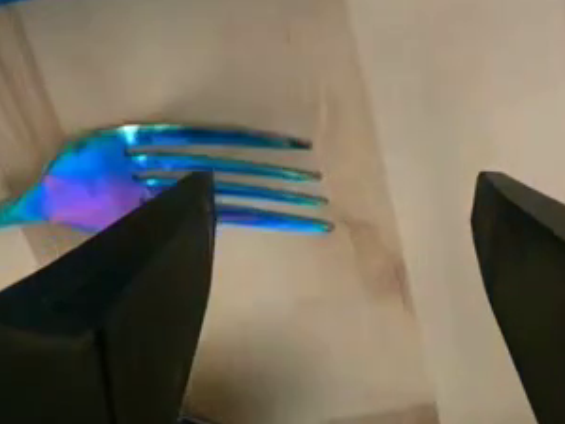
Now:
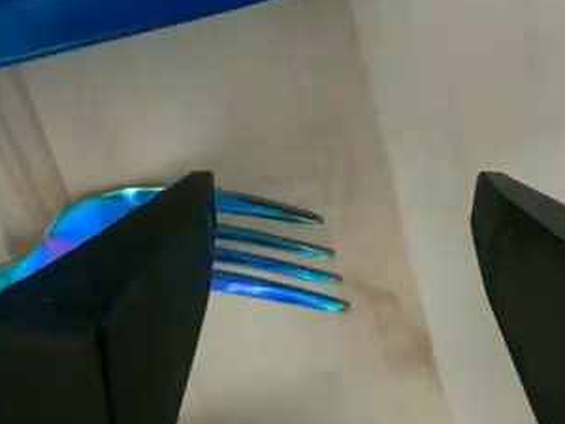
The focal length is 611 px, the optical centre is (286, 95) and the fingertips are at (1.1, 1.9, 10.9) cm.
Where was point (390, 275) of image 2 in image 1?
[369, 207]
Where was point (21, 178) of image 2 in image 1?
[17, 116]
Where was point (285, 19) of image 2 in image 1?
out of view
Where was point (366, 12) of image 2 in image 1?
out of view
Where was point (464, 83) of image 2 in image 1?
[439, 27]
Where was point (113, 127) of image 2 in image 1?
[108, 66]
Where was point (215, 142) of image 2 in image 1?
[207, 80]
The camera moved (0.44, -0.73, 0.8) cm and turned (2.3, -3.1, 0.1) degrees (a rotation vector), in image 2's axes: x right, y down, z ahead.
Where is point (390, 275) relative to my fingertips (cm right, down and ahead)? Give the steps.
Match in image 1: (369, 207)
Lens distortion: small
Corrected for the turn = (369, 207) rotated by (-2.3, 3.1, -0.1) degrees = (404, 234)
Shift in y = 234 - 275 = -41 px
Pixels from centre = 234 - 95 = 139 px
Depth = (focal length * move down - pixels from centre * move ahead) / shift = (611 * (-0.73) - 139 * 0.8) / (-41) = (-446.03 - 111.2) / (-41) = -557.23 / (-41) = 13.6 cm
Right of the camera = (x - centre x) * depth / focal length = (390 - 286) * 13.6 / 611 = 2.3 cm
Down from the camera = (y - centre y) * depth / focal length = (275 - 95) * 13.6 / 611 = 4.0 cm
Offset = (right, down, depth) - fingertips = (2.3, 4.0, 13.6) - (1.1, 1.9, 10.9) = (1.2, 2.1, 2.7) cm
Between the fingers? no
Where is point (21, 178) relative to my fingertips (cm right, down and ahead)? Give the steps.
Match in image 1: (17, 116)
Lens distortion: small
Corrected for the turn = (17, 116) rotated by (-2.3, 3.1, -0.1) degrees = (55, 140)
Shift in y = 140 - 178 = -38 px
Pixels from centre = 140 - 95 = 45 px
Depth = (focal length * move down - pixels from centre * move ahead) / shift = (611 * (-0.73) - 45 * 0.8) / (-38) = (-446.03 - 36) / (-38) = -482.03 / (-38) = 12.7 cm
Right of the camera = (x - centre x) * depth / focal length = (21 - 286) * 12.7 / 611 = -5.5 cm
Down from the camera = (y - centre y) * depth / focal length = (178 - 95) * 12.7 / 611 = 1.7 cm
Offset = (right, down, depth) - fingertips = (-5.5, 1.7, 12.7) - (1.1, 1.9, 10.9) = (-6.6, -0.2, 1.8) cm
Between the fingers? no
